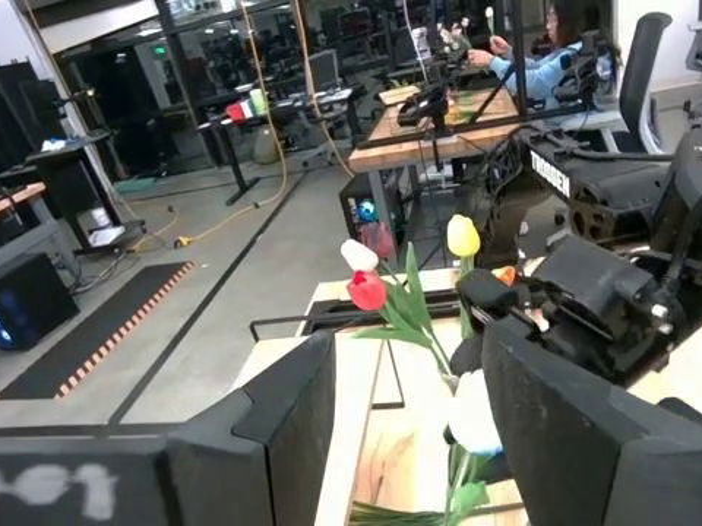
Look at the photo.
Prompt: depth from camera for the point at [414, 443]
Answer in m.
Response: 0.7

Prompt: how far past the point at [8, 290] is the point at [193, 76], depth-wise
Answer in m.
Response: 2.2

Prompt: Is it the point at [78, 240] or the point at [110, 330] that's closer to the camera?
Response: point at [110, 330]

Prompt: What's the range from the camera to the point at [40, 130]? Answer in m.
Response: 3.8

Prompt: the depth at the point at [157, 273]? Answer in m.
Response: 3.7

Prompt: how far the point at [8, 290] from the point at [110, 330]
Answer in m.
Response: 0.6

